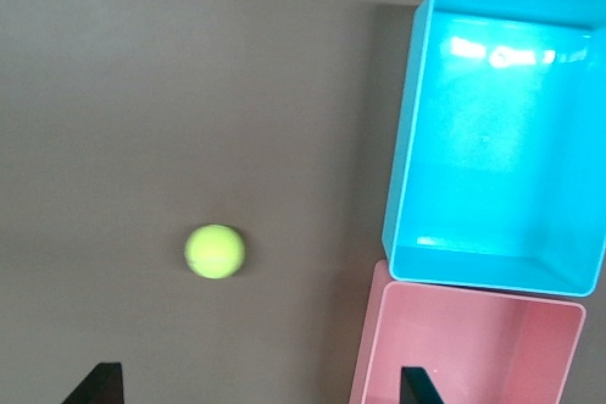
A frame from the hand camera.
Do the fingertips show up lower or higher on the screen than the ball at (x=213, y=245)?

lower

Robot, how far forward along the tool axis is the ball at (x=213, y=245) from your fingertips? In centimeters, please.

42 centimeters

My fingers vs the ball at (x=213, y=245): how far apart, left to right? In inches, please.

3 inches left

